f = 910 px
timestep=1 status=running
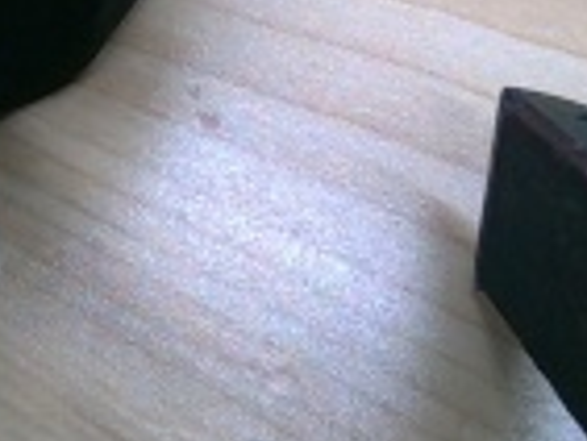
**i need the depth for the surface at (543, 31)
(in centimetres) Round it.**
about 13 cm

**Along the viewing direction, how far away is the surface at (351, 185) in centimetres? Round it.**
about 12 cm

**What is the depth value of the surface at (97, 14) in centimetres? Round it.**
about 11 cm

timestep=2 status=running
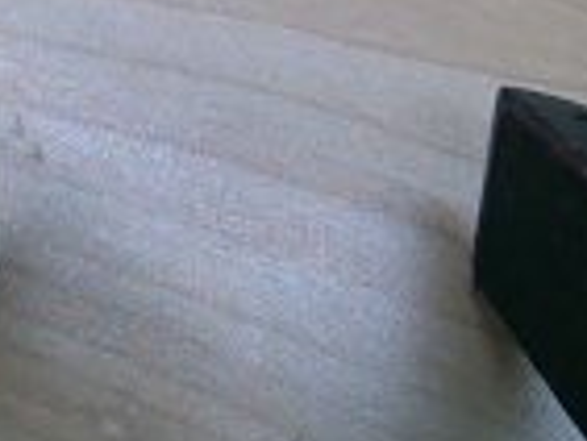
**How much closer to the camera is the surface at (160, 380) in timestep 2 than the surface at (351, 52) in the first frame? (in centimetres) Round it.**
2 cm

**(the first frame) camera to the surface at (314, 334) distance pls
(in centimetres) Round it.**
about 11 cm

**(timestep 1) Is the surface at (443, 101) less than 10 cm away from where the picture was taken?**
no

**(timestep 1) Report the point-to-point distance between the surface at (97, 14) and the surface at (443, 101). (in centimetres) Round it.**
about 5 cm

